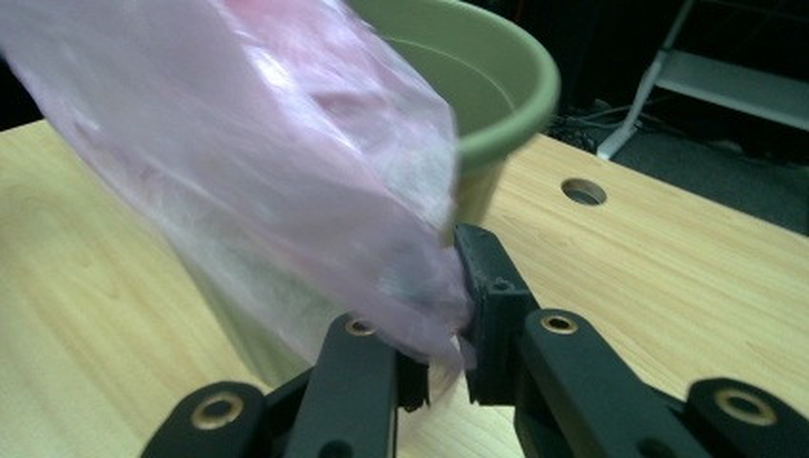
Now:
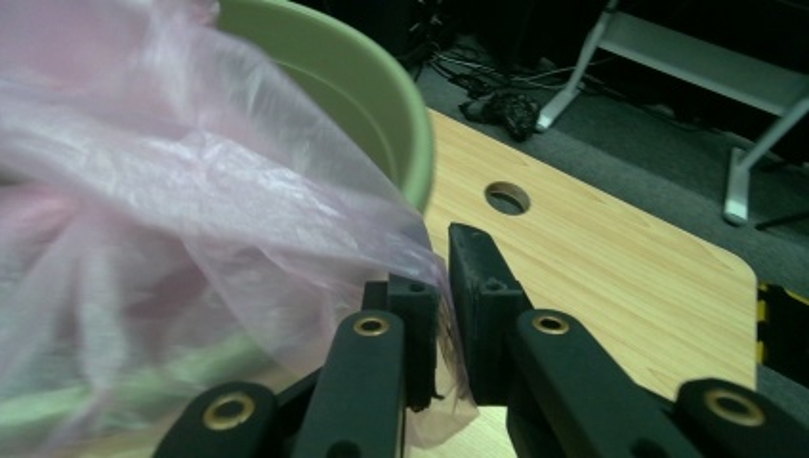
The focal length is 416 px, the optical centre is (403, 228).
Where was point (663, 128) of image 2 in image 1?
[730, 164]
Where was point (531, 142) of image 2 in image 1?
hidden
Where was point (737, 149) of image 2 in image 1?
out of view
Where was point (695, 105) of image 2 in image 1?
[765, 140]
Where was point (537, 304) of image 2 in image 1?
[622, 280]
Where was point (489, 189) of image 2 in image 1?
[565, 185]
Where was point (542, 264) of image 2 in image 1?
[624, 247]
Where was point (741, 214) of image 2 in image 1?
out of view
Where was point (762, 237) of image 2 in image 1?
out of view
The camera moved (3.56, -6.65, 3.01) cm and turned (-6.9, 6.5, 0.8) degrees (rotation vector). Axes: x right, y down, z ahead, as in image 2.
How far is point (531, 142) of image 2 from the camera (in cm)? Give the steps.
Same point in image 1: hidden, so can't triangulate
Depth ≈ 158.4 cm
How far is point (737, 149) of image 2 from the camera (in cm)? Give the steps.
Same point in image 1: out of view, so can't triangulate
Depth ≈ 170.3 cm
